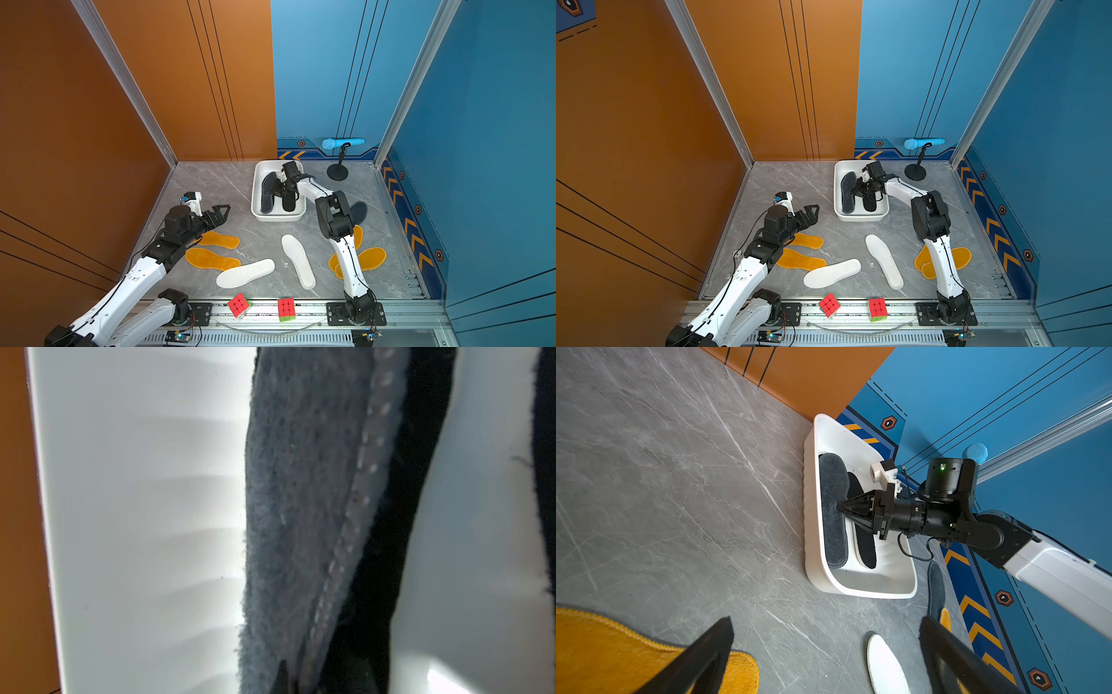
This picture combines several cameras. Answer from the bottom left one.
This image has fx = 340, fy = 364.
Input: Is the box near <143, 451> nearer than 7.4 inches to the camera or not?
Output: yes
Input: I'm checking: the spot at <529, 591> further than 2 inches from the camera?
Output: yes
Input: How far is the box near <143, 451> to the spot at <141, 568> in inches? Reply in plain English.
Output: From the box near <143, 451> to the spot at <141, 568> it is 1.7 inches.
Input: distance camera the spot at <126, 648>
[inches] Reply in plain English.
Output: The spot at <126, 648> lies at roughly 5.6 inches from the camera.
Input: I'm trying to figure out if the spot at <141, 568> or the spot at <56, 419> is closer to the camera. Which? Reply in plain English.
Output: Between the spot at <56, 419> and the spot at <141, 568>, the nearer to the camera turns out to be the spot at <56, 419>.
